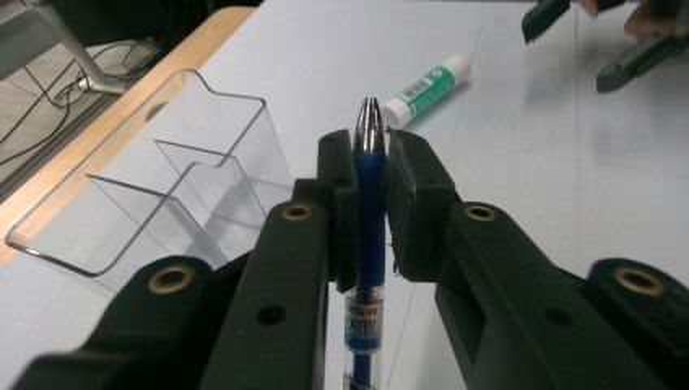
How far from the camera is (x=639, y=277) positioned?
0.065 meters

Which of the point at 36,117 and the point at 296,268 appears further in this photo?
the point at 36,117

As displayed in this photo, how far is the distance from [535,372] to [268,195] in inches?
8.16

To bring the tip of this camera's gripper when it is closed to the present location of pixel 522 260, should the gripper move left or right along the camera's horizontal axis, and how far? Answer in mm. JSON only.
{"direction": "right", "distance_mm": 28}

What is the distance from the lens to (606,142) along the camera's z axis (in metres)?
0.269

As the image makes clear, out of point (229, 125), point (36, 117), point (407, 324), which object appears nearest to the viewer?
point (407, 324)

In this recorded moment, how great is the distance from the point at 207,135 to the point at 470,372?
0.226 metres

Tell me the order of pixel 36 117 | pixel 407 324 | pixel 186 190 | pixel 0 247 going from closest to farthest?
pixel 186 190 < pixel 407 324 < pixel 0 247 < pixel 36 117

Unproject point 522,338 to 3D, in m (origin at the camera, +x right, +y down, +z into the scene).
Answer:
(0.026, 0.021, 0.052)

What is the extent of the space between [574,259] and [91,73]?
1.925 m

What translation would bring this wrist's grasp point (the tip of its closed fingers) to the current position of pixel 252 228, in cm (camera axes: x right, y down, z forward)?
(-6.4, 2.6, 12.1)

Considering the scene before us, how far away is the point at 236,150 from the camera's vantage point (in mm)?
191

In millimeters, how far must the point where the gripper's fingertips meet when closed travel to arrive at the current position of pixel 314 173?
181

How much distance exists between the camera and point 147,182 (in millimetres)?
212

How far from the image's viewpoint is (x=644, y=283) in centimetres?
6.5

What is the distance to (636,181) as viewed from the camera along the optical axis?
9.63 inches

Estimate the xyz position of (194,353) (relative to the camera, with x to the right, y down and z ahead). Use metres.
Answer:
(-0.024, 0.026, 0.057)

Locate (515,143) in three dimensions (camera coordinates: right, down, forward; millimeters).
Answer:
(136, -41, 279)

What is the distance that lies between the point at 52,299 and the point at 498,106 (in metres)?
0.377

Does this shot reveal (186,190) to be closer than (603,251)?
Yes

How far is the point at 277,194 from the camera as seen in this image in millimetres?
250

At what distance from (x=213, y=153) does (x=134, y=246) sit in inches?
2.93

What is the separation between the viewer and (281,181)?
0.252m

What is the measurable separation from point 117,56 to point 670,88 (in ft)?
7.218

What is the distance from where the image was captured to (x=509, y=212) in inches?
9.52

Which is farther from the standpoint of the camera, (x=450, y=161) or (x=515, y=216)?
(x=450, y=161)

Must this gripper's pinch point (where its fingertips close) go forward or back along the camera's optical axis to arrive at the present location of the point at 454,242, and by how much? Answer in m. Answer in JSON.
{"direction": "back", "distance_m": 0.031}
